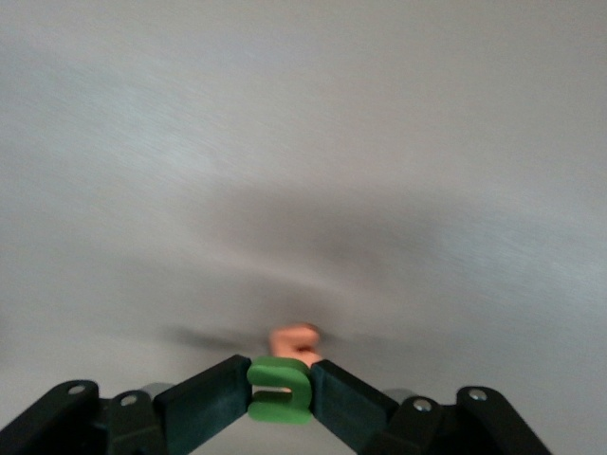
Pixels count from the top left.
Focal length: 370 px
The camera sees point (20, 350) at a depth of 7.0 inches.
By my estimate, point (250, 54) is 6.5 inches from the camera.
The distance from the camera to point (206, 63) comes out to 6.5 inches.
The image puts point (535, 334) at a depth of 7.5 inches.
